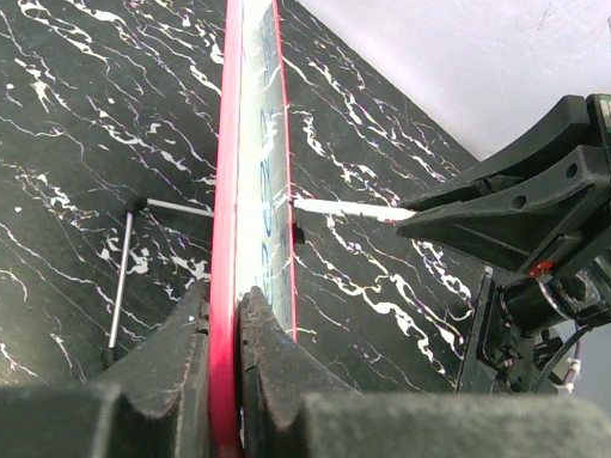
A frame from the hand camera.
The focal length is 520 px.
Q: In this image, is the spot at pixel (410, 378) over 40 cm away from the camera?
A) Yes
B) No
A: A)
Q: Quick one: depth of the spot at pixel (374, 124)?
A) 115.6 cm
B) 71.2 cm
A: B)
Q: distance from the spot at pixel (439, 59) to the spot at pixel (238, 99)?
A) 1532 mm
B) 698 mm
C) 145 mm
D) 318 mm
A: B)
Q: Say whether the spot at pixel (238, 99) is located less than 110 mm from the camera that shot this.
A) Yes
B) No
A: B)
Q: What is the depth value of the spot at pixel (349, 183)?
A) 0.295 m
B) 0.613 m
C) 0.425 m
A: B)
